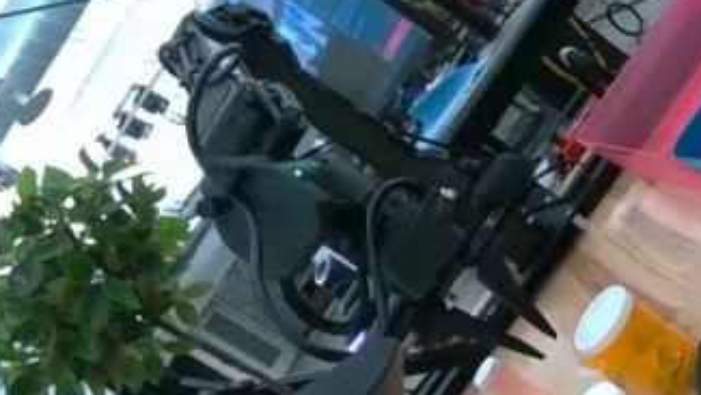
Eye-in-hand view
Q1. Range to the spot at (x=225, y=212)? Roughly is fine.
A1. ~44 cm

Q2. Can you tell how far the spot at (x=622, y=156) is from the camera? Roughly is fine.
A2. ~64 cm

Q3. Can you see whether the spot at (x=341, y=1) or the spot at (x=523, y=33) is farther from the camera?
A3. The spot at (x=523, y=33)

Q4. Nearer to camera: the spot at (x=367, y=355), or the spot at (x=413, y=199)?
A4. The spot at (x=367, y=355)

